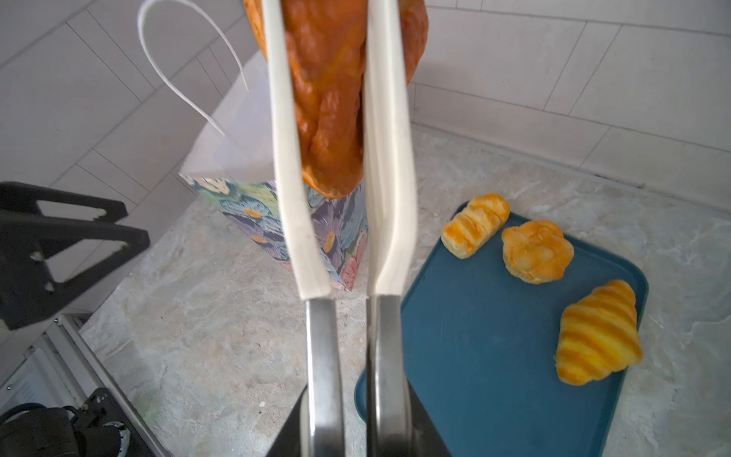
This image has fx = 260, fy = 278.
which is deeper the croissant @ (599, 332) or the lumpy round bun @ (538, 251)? Looks like the lumpy round bun.
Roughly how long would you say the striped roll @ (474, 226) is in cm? Probably 11.5 centimetres.
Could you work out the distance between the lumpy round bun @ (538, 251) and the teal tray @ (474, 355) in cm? About 16.2 centimetres apart.
